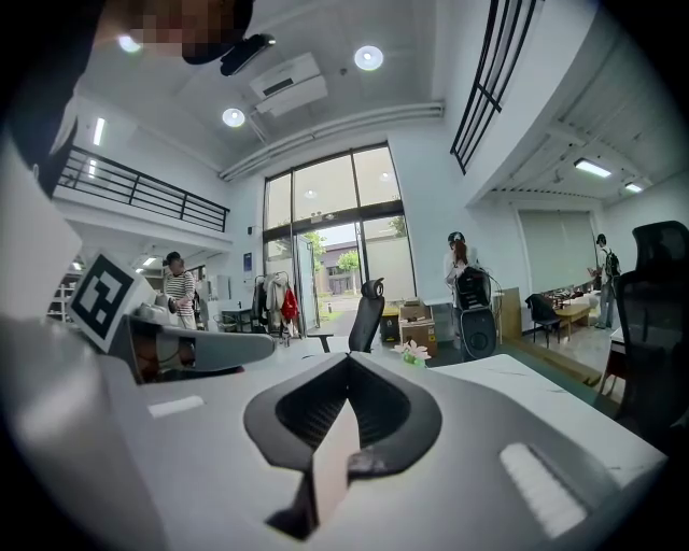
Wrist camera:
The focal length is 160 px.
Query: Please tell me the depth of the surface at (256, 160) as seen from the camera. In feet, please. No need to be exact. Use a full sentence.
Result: The camera is separated from the surface at (256, 160) by 11 feet.
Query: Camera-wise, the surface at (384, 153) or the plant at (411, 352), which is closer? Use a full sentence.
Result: Between the plant at (411, 352) and the surface at (384, 153), the nearer to the camera turns out to be the plant at (411, 352).
